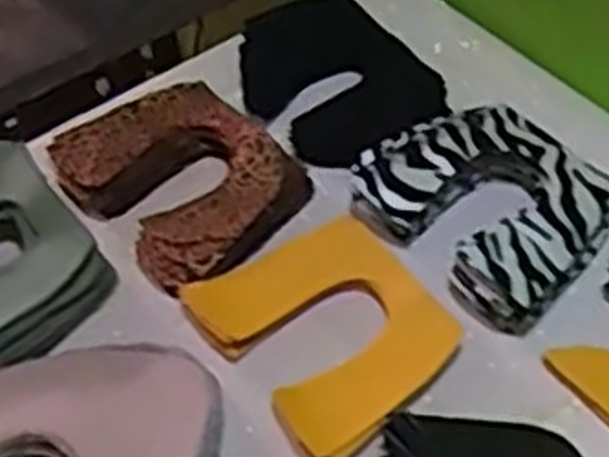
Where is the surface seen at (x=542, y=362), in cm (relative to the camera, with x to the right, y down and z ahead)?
(15.3, 8.6, 71.9)

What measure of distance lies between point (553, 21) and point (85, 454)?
0.506 meters

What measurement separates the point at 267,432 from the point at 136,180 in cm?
22.8

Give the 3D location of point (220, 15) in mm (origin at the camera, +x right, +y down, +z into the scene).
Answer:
(-77, -195, 1014)

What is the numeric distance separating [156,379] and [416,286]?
0.182 metres

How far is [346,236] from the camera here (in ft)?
2.499

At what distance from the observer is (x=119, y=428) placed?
2.120 feet

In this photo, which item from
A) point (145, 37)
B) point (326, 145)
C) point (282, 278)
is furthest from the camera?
point (145, 37)

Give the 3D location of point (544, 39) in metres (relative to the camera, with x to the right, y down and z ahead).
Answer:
(0.198, -0.157, 0.910)

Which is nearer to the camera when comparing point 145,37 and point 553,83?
point 553,83

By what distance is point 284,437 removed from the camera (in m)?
0.685

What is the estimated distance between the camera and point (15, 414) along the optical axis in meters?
0.659

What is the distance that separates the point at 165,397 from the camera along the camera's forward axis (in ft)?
2.134

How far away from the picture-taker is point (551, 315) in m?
0.737

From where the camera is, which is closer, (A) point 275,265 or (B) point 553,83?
(A) point 275,265

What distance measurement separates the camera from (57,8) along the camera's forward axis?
3.288ft

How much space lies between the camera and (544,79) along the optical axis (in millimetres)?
911

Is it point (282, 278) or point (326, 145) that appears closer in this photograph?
point (282, 278)

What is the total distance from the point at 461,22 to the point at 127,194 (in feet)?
1.130

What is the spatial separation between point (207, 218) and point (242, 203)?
0.026 meters

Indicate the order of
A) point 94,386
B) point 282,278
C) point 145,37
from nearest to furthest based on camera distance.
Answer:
point 94,386
point 282,278
point 145,37

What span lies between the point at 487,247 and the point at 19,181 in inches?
12.66

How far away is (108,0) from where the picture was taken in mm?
991
